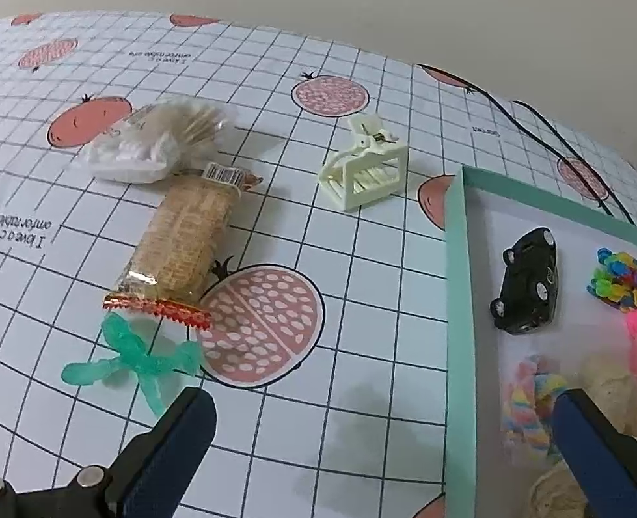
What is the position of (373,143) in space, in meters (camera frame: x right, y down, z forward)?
(0.030, -0.066, 0.221)

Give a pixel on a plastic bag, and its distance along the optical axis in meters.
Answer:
(155, 142), 0.195 meters

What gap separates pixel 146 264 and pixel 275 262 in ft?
0.231

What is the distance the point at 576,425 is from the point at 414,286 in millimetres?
144

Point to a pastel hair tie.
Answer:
[529, 405]

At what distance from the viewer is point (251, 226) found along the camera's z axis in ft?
0.745

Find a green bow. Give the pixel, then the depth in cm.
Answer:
(135, 361), 16.1 cm

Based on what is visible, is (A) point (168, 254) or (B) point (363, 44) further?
(B) point (363, 44)

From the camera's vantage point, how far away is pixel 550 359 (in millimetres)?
199

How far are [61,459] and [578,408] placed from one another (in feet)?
0.652

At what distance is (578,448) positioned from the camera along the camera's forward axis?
7.6cm

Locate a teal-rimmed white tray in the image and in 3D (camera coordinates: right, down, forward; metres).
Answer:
[457,325], at (0.070, 0.034, 0.192)

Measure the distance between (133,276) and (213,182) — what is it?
6.6cm

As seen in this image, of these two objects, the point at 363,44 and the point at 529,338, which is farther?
the point at 363,44

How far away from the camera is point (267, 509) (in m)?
0.142

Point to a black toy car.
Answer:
(527, 281)

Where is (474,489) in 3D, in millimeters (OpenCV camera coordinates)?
(58, 89, 127)

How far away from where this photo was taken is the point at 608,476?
0.061 meters

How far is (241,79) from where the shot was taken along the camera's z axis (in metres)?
0.316

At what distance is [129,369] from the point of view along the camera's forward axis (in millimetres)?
167

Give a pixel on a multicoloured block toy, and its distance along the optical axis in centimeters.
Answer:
(619, 279), 21.3 centimeters

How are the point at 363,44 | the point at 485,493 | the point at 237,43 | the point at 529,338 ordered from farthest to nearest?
the point at 363,44, the point at 237,43, the point at 529,338, the point at 485,493

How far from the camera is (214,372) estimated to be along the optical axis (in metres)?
0.175
